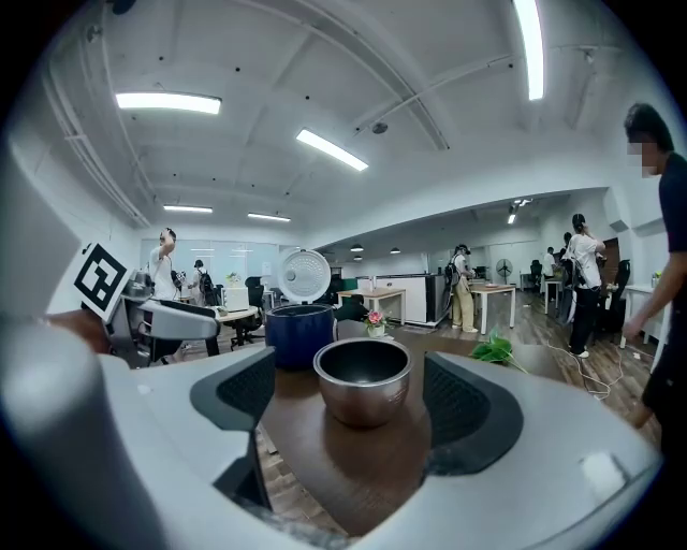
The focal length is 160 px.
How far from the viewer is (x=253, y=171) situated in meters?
3.219

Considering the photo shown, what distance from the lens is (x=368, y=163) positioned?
2229mm

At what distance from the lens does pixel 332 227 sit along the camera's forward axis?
4809mm

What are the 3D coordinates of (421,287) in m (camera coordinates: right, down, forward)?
(1.404, 0.263, 2.843)

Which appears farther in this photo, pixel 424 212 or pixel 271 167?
pixel 271 167

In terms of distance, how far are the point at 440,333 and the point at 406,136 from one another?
3.527m

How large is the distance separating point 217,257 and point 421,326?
577.9 centimetres

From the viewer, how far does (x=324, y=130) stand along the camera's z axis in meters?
2.308

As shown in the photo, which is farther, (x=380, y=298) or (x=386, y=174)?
(x=386, y=174)

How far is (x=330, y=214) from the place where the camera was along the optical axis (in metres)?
4.851

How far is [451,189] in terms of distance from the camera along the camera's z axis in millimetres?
2369

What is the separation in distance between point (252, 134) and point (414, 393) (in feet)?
12.641

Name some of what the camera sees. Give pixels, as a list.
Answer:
- round bare-metal inner pot [363, 382]

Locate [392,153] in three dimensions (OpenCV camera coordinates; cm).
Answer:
(96.0, -246.5, 282.2)

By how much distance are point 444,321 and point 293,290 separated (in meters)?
3.231

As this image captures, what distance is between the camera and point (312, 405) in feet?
1.138

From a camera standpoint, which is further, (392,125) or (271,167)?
(271,167)

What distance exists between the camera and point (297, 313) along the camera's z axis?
0.722 m
